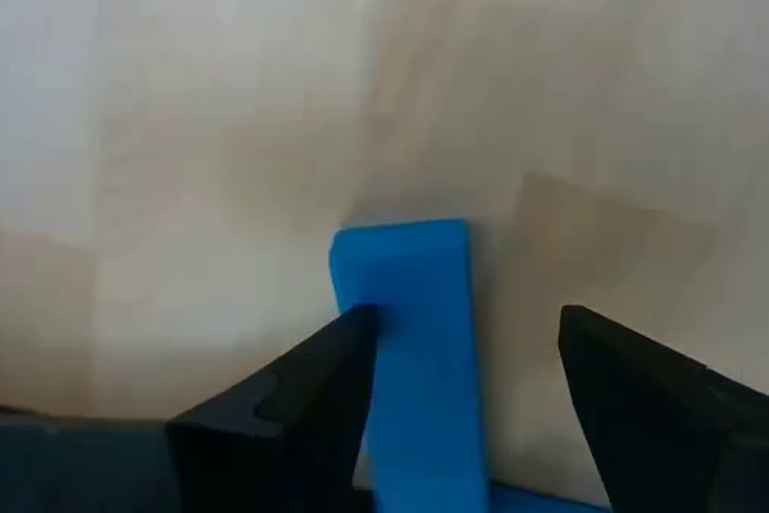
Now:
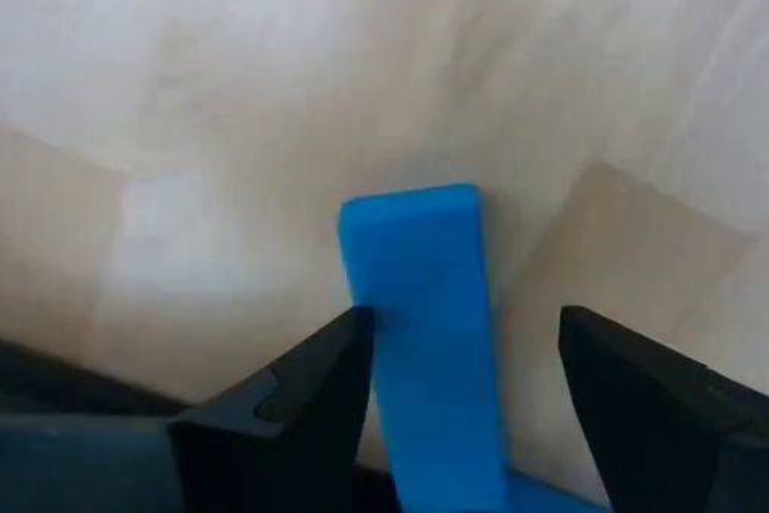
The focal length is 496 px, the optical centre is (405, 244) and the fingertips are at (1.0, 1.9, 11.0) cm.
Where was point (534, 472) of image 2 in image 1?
[515, 482]
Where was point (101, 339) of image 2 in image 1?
[101, 398]
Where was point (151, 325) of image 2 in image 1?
[144, 381]
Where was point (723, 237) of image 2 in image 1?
[684, 234]
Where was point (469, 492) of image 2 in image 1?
[452, 503]
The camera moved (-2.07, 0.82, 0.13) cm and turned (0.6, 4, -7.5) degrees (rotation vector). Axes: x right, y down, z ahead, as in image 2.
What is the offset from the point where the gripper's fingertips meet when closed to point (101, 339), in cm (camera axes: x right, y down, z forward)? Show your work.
Match in image 1: (101, 398)
Lens distortion: small
With the camera's turn undone = (101, 398) rotated by (-0.6, -4, 7.5) degrees = (31, 366)
Shift in x = 31 − 101 = -70 px
Pixels from centre = 31 − 405 = -374 px
Depth = (focal length × move right − pixels from centre × move ahead) ÷ shift = (496 × (-2.07) − (-374) × 0.13) ÷ (-70) = (-1026.72 − (-48.62)) ÷ (-70) = -978.1 ÷ (-70) = 14.0 cm
Right of the camera = (x − centre x) × depth ÷ focal length = (101 − 405) × 14.0 ÷ 496 = -8.6 cm
Down from the camera = (y − centre y) × depth ÷ focal length = (339 − 244) × 14.0 ÷ 496 = 2.7 cm
Offset = (right, down, depth) − fingertips = (-8.6, 2.7, 14.0) − (1.0, 1.9, 11.0) = (-9.6, 0.8, 3.0) cm
Is that point where the fingertips would close? no
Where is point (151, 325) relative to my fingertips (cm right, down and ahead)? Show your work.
Match in image 1: (144, 381)
Lens distortion: small
With the camera's turn undone = (144, 381) rotated by (-0.6, -4, 7.5) degrees = (80, 353)
Shift in x = 80 − 151 = -71 px
Pixels from centre = 80 − 405 = -325 px
Depth = (focal length × move right − pixels from centre × move ahead) ÷ shift = (496 × (-2.07) − (-325) × 0.13) ÷ (-71) = (-1026.72 − (-42.25)) ÷ (-71) = -984.47 ÷ (-71) = 13.9 cm
Right of the camera = (x − centre x) × depth ÷ focal length = (151 − 405) × 13.9 ÷ 496 = -7.1 cm
Down from the camera = (y − centre y) × depth ÷ focal length = (325 − 244) × 13.9 ÷ 496 = 2.3 cm
Offset = (right, down, depth) − fingertips = (-7.1, 2.3, 13.9) − (1.0, 1.9, 11.0) = (-8.1, 0.4, 2.9) cm
Is that point where the fingertips would close? no
